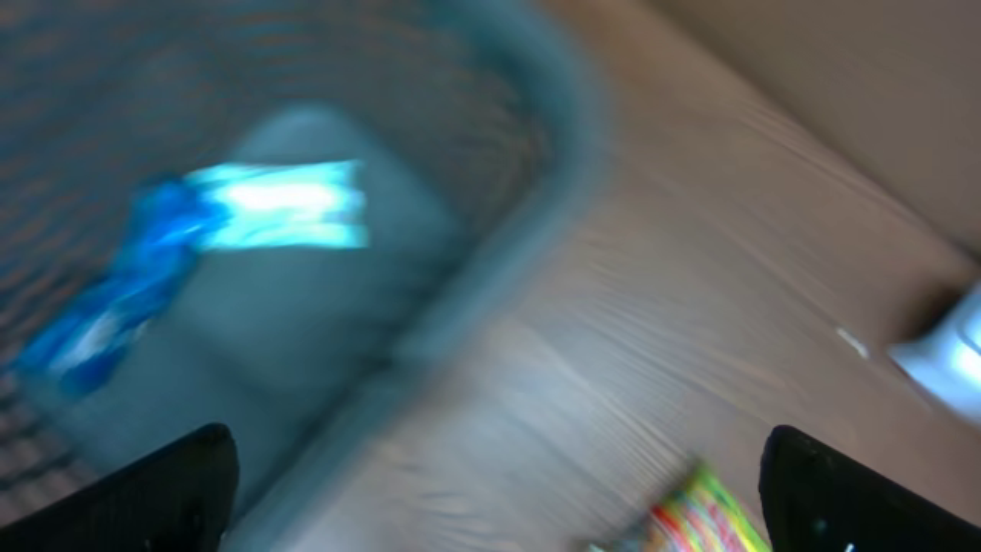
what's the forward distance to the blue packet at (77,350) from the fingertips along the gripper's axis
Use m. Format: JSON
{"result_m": 0.256}
